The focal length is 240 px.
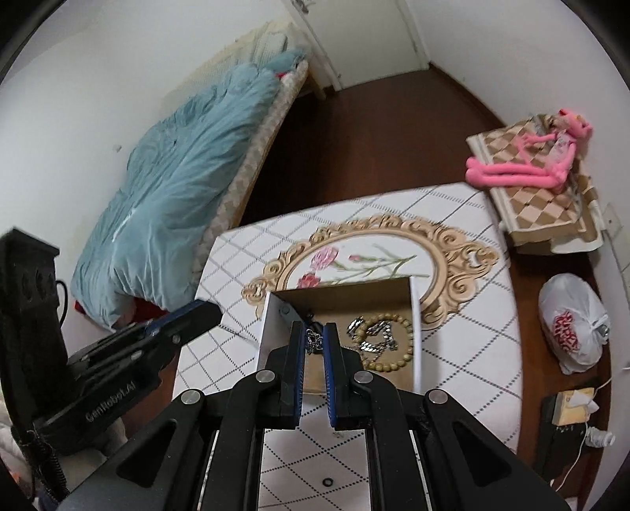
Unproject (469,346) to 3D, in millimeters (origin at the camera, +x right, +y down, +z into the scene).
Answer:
(181, 92, 229)

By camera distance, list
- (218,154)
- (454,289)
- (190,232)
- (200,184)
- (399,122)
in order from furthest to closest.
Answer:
(399,122) → (218,154) → (200,184) → (190,232) → (454,289)

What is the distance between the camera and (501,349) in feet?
0.677

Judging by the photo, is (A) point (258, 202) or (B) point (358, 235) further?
(A) point (258, 202)

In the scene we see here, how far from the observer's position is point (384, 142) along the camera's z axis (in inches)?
45.98

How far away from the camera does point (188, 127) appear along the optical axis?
1.394 meters

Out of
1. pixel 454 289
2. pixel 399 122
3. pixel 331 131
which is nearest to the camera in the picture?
pixel 454 289

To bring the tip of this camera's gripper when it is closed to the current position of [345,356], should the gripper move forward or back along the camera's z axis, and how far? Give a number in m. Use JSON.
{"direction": "back", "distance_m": 0.036}

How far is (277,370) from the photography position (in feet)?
0.283

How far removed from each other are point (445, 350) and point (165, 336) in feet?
0.903

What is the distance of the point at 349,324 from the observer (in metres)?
0.307

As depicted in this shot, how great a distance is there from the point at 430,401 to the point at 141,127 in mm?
2781

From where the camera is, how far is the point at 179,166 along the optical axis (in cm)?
63.7

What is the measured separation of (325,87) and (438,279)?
231.4 cm

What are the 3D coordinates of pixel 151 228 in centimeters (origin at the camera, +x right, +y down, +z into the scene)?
(-36.9, -8.8, 46.0)

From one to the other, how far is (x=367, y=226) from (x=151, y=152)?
1.852m

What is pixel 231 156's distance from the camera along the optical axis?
2.195 ft

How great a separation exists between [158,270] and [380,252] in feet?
1.460

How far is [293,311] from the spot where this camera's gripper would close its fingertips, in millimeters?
169

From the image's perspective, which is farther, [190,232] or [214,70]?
[214,70]

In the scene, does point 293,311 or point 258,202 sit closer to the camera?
point 293,311

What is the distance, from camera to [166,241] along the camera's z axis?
0.469m

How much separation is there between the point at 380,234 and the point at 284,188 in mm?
1080

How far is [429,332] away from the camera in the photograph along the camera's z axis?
0.260 metres

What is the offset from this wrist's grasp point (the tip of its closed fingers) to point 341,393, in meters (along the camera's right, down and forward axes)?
(0.009, 0.007, -0.054)

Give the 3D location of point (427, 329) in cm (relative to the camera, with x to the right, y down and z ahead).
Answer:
(13.7, 7.5, 26.4)

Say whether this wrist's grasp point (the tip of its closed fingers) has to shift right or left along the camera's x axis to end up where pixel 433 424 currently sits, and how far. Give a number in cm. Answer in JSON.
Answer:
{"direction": "right", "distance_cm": 3.5}
